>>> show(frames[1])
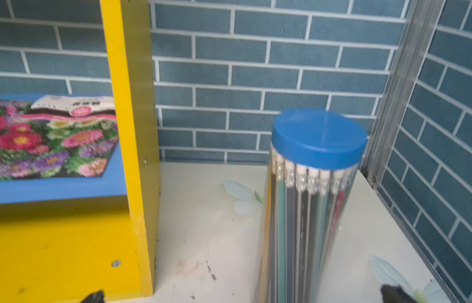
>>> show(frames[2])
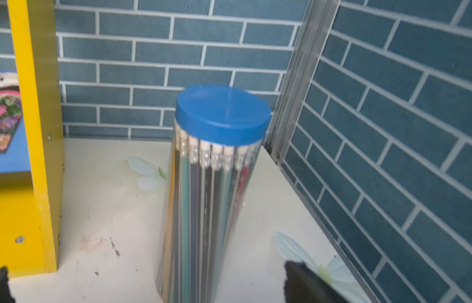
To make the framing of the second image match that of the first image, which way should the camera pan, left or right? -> left
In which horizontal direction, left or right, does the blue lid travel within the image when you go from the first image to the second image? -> left
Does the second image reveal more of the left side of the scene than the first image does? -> no
